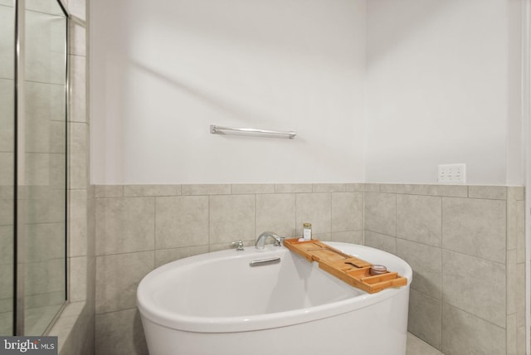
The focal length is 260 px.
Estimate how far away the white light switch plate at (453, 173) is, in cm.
141.2
